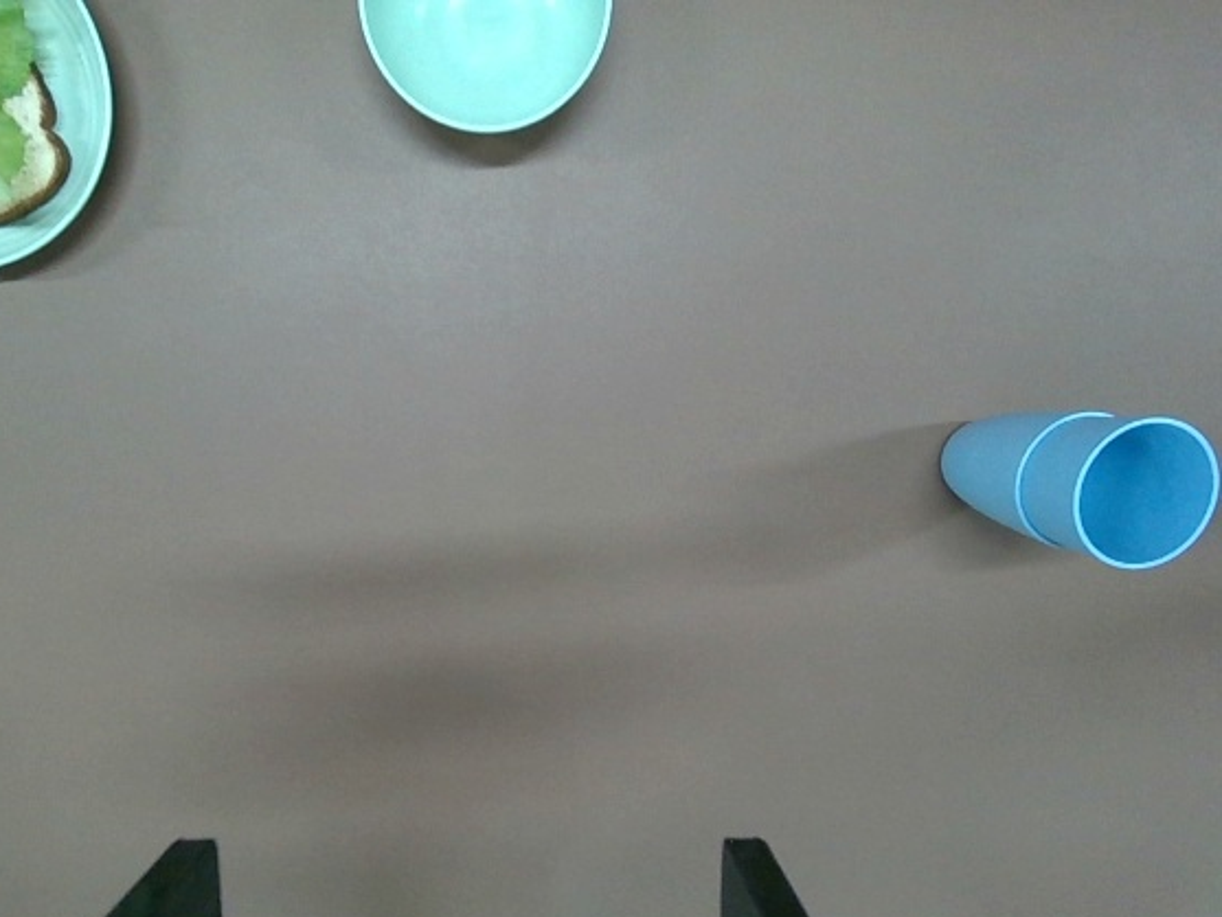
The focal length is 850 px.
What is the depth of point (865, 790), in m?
0.621
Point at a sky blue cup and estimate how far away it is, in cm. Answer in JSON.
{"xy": [1113, 516], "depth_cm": 48.6}
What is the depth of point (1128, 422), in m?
0.426
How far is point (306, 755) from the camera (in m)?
0.588
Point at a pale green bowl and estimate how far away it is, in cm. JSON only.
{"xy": [472, 64], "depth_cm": 49.7}
